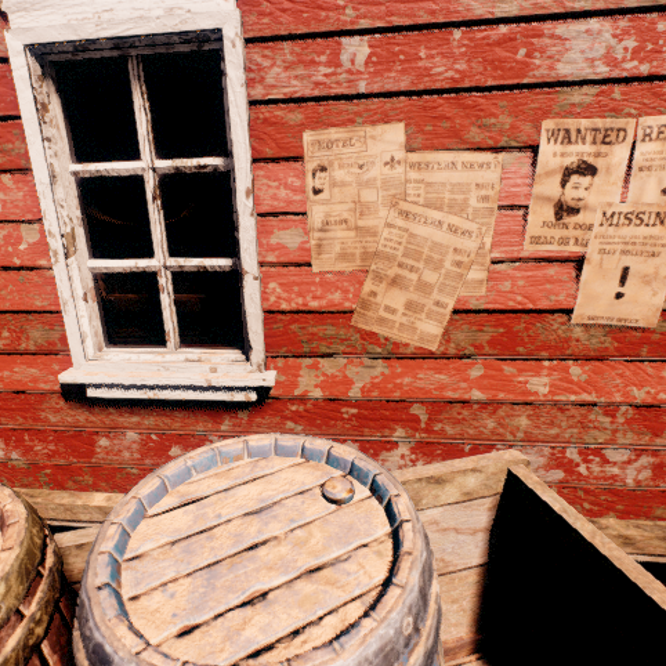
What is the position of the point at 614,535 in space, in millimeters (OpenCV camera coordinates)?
(1267, 913, 2125)

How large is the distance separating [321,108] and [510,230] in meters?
0.89

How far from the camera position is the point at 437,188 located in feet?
5.74

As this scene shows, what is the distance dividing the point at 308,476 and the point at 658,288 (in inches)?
64.6

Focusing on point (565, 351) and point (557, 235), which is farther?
point (565, 351)

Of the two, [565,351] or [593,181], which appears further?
[565,351]

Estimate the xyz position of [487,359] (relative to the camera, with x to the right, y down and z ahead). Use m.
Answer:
(0.67, 0.11, 2.00)

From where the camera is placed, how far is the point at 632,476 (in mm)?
2131

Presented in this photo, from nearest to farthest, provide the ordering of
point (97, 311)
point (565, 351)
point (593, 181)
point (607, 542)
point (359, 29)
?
1. point (607, 542)
2. point (359, 29)
3. point (593, 181)
4. point (565, 351)
5. point (97, 311)

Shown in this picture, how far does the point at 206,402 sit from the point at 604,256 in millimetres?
1839

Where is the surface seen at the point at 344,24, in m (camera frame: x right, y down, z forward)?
(0.04, -1.13, 1.58)

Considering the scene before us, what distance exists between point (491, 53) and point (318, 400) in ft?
5.13

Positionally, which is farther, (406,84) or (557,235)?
(557,235)

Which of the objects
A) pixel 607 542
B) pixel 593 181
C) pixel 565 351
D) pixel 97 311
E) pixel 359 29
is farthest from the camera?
pixel 97 311

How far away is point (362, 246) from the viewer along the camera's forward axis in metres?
1.84

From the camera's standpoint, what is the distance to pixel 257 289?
1.90 m

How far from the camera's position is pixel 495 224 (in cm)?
180

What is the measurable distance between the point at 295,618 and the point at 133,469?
1.94m

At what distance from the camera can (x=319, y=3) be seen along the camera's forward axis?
5.15 ft

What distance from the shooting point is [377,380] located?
6.74ft

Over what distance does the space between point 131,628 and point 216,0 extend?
189 centimetres

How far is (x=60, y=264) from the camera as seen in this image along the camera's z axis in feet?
6.27

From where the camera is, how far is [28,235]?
1.92 m
